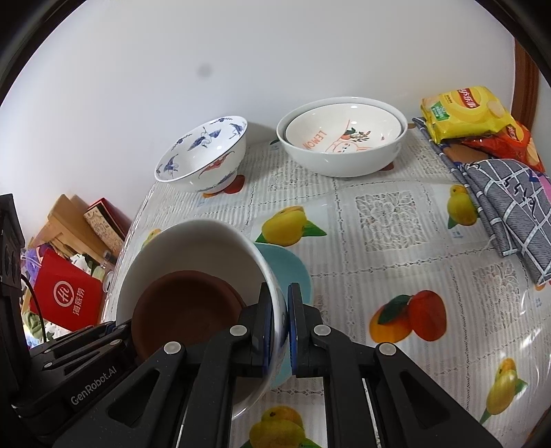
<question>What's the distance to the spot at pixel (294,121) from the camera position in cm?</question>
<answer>Approximately 31.6 centimetres</answer>
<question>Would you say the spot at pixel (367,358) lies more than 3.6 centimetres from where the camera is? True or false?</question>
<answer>True</answer>
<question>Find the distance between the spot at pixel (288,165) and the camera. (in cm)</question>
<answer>Approximately 34.1 centimetres</answer>
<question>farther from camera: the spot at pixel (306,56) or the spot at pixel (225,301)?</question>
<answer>The spot at pixel (306,56)</answer>
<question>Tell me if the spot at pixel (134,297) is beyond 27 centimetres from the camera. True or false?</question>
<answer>False</answer>
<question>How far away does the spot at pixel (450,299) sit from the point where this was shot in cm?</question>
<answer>Approximately 15.6 centimetres</answer>
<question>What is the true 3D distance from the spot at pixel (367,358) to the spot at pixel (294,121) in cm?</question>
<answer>Approximately 34.2 centimetres</answer>
